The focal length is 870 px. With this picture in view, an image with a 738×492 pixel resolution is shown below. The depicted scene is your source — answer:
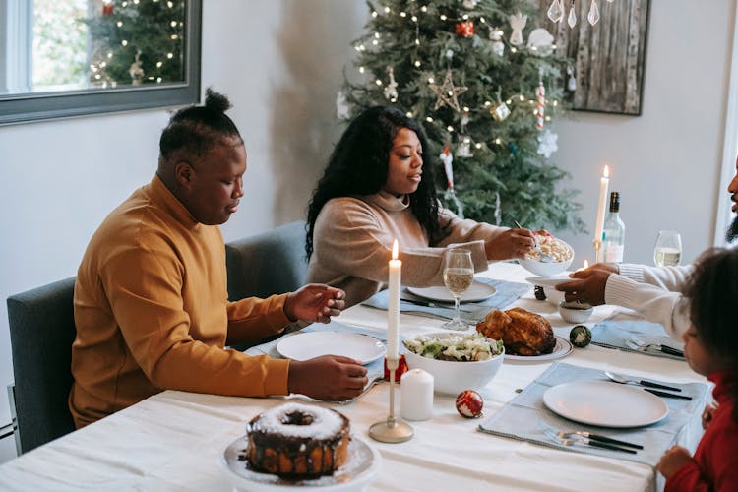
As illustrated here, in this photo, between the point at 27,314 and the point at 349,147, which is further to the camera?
the point at 349,147

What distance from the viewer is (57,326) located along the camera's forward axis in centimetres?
186

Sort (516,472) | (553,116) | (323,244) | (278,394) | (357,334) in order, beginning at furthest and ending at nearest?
(553,116), (323,244), (357,334), (278,394), (516,472)

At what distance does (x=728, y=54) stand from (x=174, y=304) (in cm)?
345

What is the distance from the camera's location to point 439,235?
2.97 meters

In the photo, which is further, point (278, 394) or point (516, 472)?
point (278, 394)

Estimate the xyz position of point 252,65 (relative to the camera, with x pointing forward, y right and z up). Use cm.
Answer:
(412, -55, 85)

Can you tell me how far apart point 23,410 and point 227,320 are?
52 centimetres

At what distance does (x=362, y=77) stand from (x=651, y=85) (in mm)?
1529

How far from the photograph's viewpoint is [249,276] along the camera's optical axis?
2.56 meters

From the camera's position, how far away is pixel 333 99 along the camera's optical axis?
4.72 m

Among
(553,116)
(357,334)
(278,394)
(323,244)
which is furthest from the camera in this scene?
(553,116)

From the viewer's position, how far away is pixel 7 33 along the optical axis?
2826 mm

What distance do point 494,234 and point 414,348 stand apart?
3.92 feet

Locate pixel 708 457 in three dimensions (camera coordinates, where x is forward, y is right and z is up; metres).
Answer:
(1.27, 0.50, -0.31)

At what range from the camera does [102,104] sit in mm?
3223

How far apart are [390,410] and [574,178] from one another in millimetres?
3445

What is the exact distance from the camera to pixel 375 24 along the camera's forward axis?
4.17m

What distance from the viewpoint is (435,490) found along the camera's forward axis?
1.31 m

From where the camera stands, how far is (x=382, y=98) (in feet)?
13.6

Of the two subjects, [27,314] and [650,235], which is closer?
[27,314]

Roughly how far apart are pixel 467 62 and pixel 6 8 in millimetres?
1985

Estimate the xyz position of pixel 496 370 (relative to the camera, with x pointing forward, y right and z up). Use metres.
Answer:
(1.70, 0.25, -0.24)
